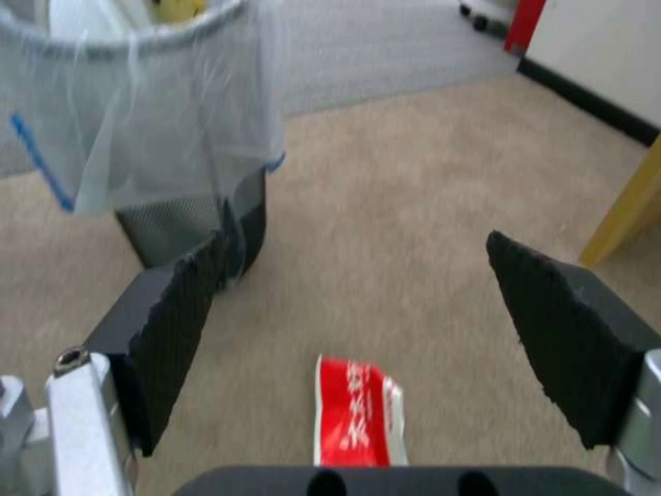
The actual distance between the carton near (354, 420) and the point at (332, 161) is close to 17.7 inches.
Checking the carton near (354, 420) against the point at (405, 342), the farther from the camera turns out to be the point at (405, 342).
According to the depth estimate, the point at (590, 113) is 43.8 inches from the camera.
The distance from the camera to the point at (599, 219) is 28.6 inches.
